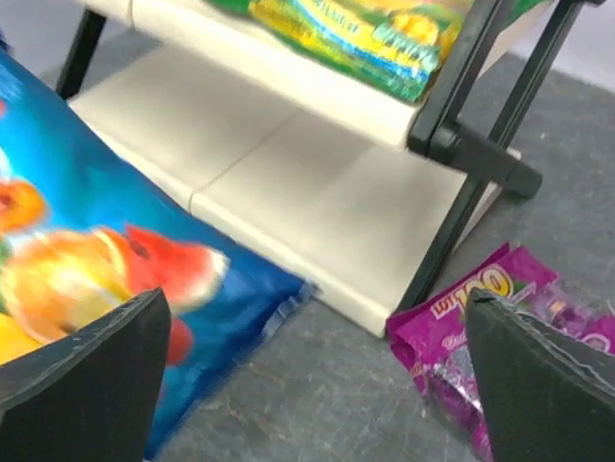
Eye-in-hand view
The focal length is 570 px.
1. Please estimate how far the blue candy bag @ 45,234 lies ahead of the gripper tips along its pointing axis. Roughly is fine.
Around 42 mm.
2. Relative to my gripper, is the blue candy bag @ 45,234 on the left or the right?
Left.
